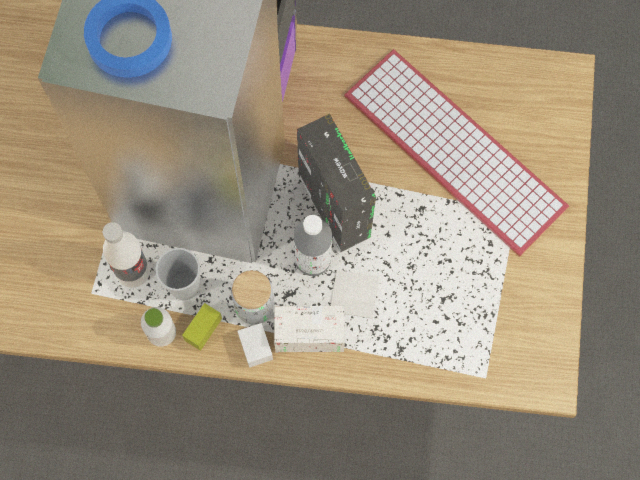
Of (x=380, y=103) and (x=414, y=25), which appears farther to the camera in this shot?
(x=414, y=25)

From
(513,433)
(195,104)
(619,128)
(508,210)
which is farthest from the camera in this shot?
(619,128)

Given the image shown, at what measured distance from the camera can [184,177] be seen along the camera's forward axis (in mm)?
1829

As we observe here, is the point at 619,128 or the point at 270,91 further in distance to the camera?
the point at 619,128

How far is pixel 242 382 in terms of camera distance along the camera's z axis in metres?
2.952

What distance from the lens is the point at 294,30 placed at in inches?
87.48

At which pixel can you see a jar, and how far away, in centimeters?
(253,297), 205.9 centimeters

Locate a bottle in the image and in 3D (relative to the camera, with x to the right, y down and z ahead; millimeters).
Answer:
[158, 326], at (-267, 143, 2064)

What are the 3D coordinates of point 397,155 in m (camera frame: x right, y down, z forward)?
(0.140, -0.153, 2.259)

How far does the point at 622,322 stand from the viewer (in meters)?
2.998

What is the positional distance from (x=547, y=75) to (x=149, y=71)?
3.155 ft

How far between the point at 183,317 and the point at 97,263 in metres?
0.183

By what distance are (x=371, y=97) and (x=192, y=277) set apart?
46.3cm

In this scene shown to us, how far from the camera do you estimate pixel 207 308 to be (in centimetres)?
212.9

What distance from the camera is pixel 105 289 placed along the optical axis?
2183 millimetres

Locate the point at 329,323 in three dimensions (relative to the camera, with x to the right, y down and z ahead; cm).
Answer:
(1.6, 14.0, 209.1)

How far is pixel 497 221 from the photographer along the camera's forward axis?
220.5 cm

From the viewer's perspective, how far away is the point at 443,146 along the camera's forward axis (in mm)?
2250

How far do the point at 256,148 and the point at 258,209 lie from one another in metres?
0.211
